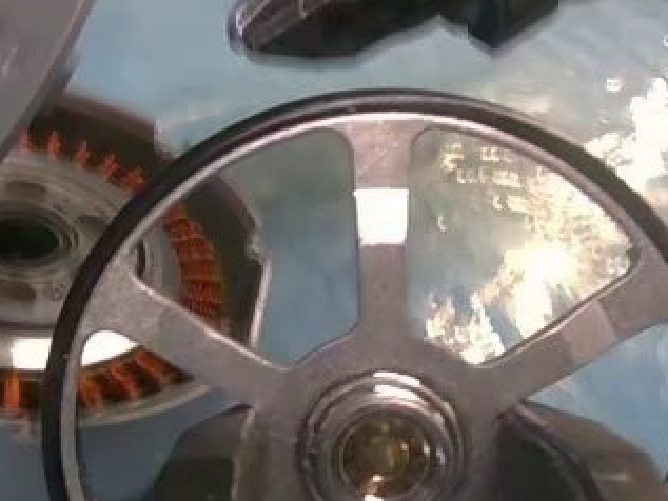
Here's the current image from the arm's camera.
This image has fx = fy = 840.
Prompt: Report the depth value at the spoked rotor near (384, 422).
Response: 9.2 cm

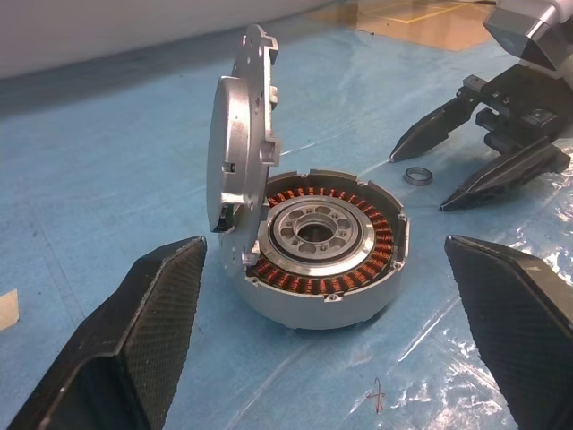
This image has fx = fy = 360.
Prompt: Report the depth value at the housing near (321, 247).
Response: 17.6 cm

